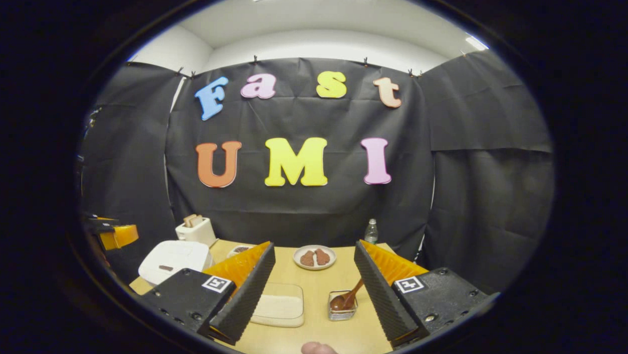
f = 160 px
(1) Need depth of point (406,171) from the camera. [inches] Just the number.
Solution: 37.9
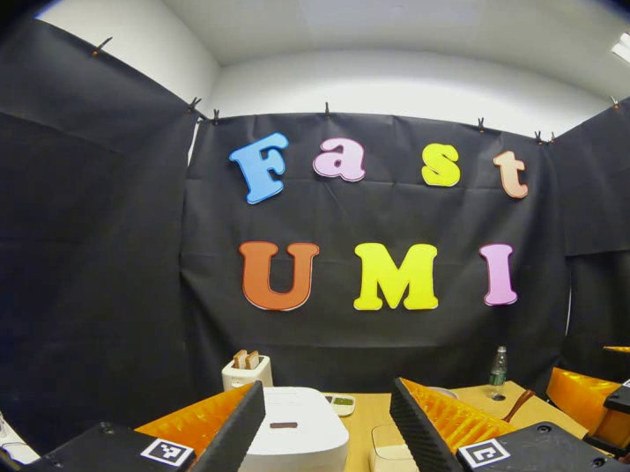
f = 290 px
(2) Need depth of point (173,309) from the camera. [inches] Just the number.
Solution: 37.4
